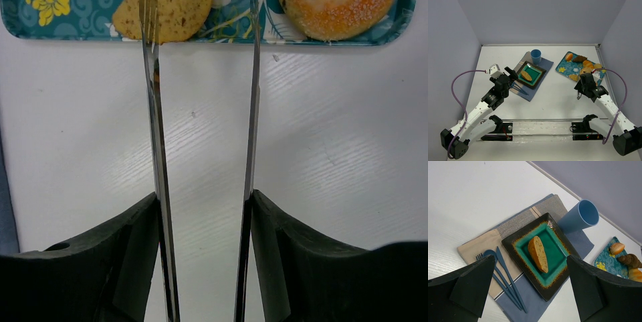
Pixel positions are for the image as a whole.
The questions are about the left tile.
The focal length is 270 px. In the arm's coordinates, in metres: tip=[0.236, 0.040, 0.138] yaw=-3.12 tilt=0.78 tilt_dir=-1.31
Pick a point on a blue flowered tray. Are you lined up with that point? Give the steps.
Blue flowered tray: pixel (74, 23)
Where the gripper would land if lowered straight down: (236, 169)
Offset right in the image ≈ -0.162 m
Offset up in the image ≈ 0.146 m
Image right, in the arm's axes = (cos(yaw), sin(yaw)) = (cos(-3.12), sin(-3.12)) = (-1.000, -0.022)
Image up, in the arm's axes = (-sin(yaw), cos(yaw)) = (0.022, -1.000)
Move = offset right × image right + offset up × image up = -0.162 × (-1.000, -0.022) + 0.146 × (0.022, -1.000) = (0.165, -0.142) m
Target = tip + move = (0.236, 0.040) + (0.165, -0.142) = (0.401, -0.102) m
Length of the move = √(0.165² + (-0.142)²) = 0.218 m
Lined up (within 0.02 m)? 0.218 ≥ 0.02, so no
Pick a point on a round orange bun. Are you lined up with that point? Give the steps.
Round orange bun: pixel (334, 13)
Where the gripper would land if lowered straight down: (236, 169)
Offset right in the image ≈ 0.077 m
Offset up in the image ≈ 0.118 m
Image right, in the arm's axes = (cos(yaw), sin(yaw)) = (cos(-3.12), sin(-3.12)) = (-1.000, -0.022)
Image up, in the arm's axes = (-sin(yaw), cos(yaw)) = (0.022, -1.000)
Move = offset right × image right + offset up × image up = 0.077 × (-1.000, -0.022) + 0.118 × (0.022, -1.000) = (-0.074, -0.120) m
Target = tip + move = (0.236, 0.040) + (-0.074, -0.120) = (0.162, -0.080) m
Length of the move = √((-0.074)² + (-0.120)²) = 0.141 m
Lined up (within 0.02 m)? 0.141 ≥ 0.02, so no
